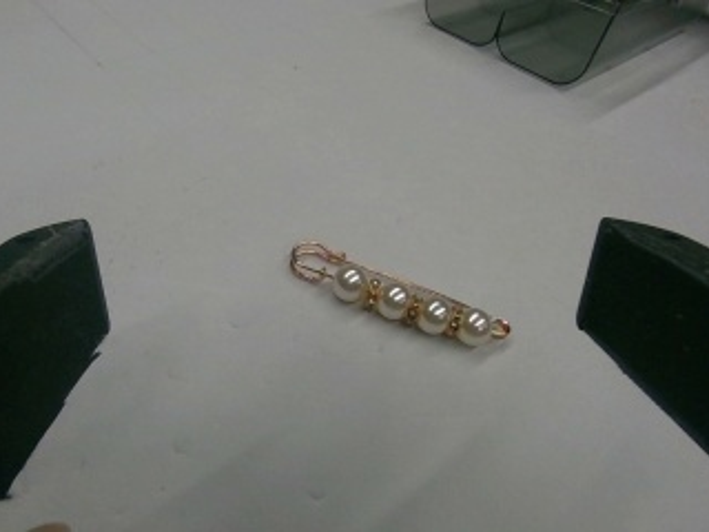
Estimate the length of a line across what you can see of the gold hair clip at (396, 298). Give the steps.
Physical span ~ 7.2 cm
Edges: (291, 255), (494, 339)
Span in pixels = sqrt((494 - 291)**2 + (339 - 255)**2) = 220 px
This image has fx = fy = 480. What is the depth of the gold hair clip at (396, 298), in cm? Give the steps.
Depth = focal length * physical span / span in pixels = 480 * 7.2 / 220 = 15.7 cm
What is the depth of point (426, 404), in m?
0.138
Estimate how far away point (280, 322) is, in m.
0.152
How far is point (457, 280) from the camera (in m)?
0.172
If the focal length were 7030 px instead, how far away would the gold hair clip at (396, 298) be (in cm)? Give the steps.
Depth = focal length * physical span / span in pixels = 7030 * 7.2 / 220 = 230.1 cm
